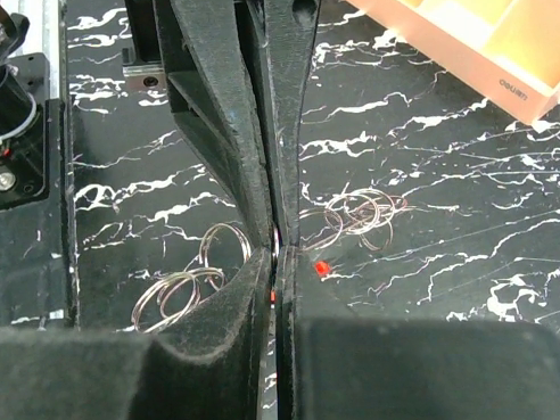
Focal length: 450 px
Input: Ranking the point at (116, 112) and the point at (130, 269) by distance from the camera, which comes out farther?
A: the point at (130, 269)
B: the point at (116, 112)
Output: B
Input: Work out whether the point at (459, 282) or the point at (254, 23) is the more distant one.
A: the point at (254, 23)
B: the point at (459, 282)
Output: B
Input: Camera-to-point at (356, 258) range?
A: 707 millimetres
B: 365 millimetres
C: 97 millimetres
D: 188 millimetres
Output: B
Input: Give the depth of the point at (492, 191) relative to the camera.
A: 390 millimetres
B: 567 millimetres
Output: A
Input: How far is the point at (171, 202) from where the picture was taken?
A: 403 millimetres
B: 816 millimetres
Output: A
